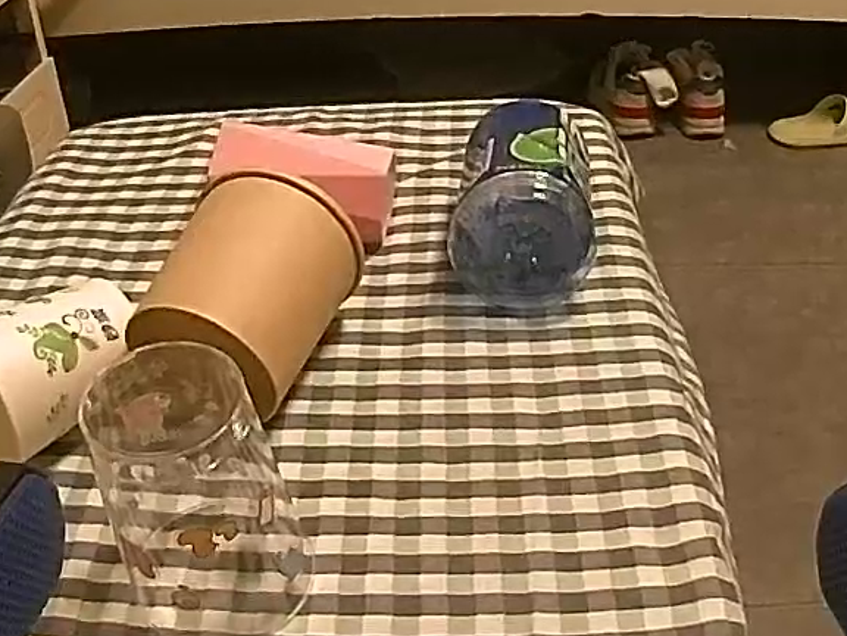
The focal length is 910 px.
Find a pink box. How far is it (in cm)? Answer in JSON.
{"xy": [352, 171], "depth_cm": 48.0}
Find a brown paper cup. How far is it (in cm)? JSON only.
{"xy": [262, 264], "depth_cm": 37.5}
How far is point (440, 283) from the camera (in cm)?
47.0
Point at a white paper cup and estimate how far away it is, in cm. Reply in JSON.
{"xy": [24, 364], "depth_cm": 34.1}
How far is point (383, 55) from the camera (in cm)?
190.0
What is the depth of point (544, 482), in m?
0.357
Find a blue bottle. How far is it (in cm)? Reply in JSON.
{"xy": [522, 217], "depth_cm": 43.4}
